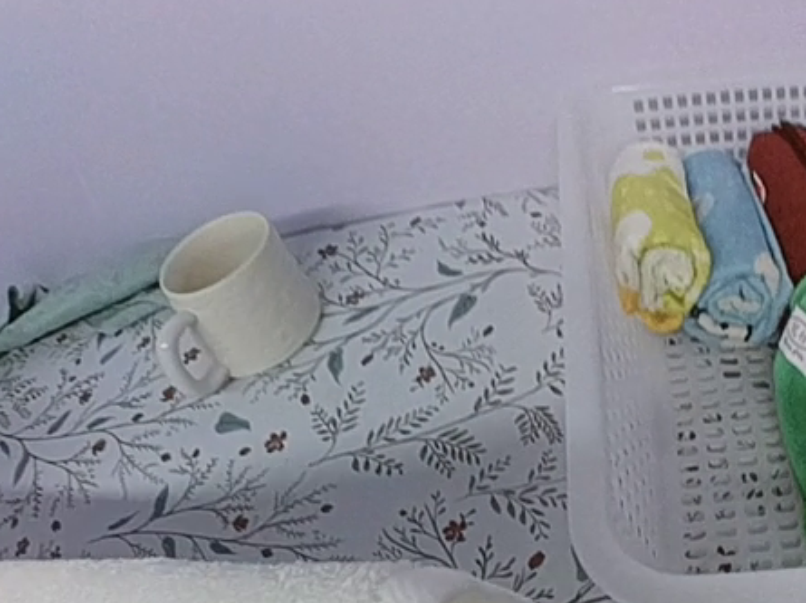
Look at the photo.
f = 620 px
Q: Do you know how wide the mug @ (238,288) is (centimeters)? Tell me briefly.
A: Best guess: 11.0 centimeters.
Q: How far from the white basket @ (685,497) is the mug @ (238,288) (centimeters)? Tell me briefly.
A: Roughly 29.8 centimeters in a straight line.
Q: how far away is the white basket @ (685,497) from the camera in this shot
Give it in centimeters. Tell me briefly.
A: 28.5 centimeters.
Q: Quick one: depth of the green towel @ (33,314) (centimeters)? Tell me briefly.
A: 57.7 centimeters.
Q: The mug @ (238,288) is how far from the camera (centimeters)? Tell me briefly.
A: Looks like 39.5 centimeters.
